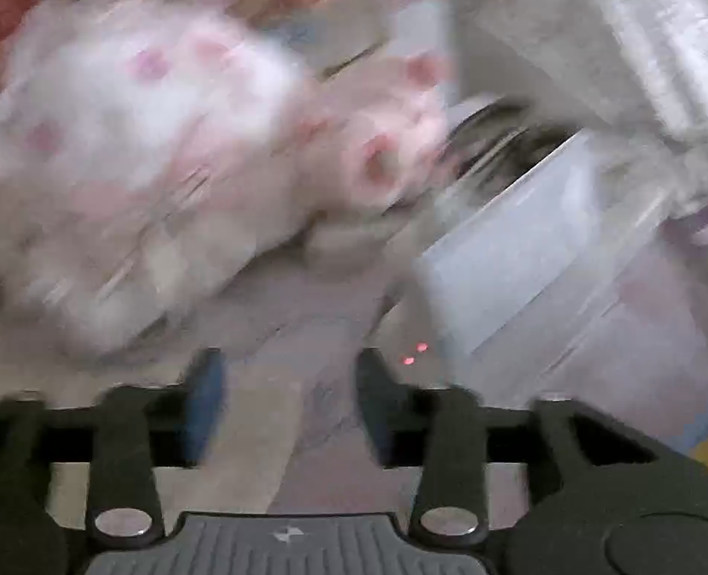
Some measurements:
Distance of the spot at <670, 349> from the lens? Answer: It's roughly 0.212 meters from the lens.
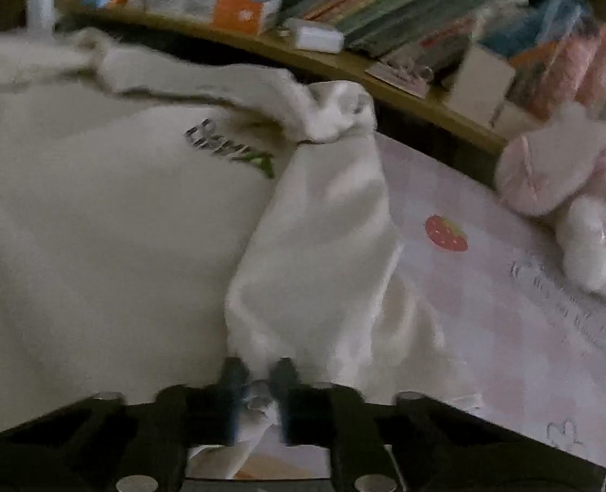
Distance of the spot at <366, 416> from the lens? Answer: It's roughly 0.080 meters from the lens.
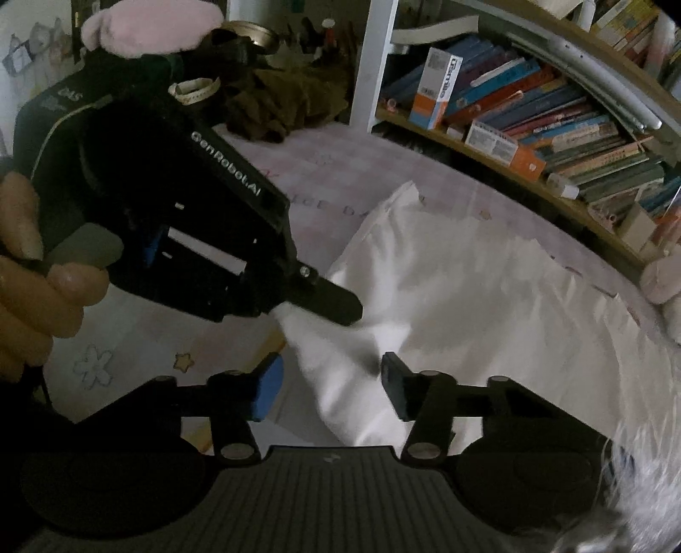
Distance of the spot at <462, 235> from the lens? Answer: It's roughly 0.332 meters from the lens.
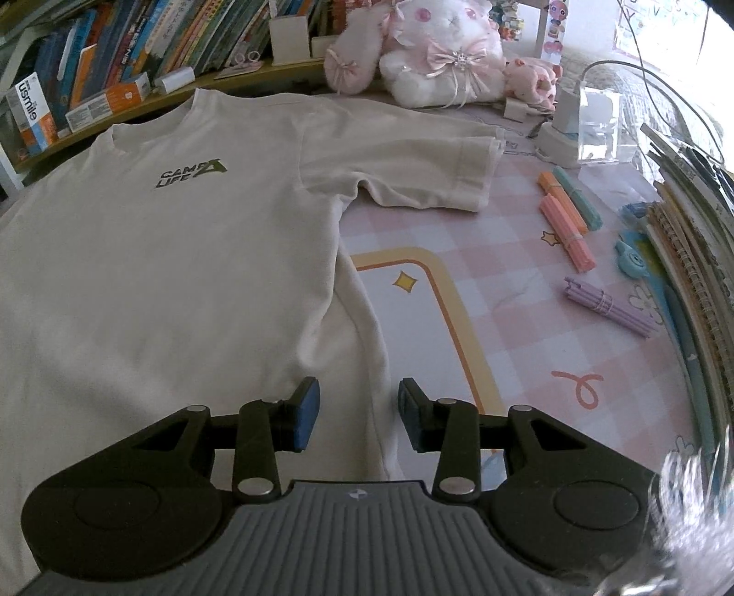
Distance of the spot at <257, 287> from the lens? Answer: It's roughly 0.204 meters from the lens.
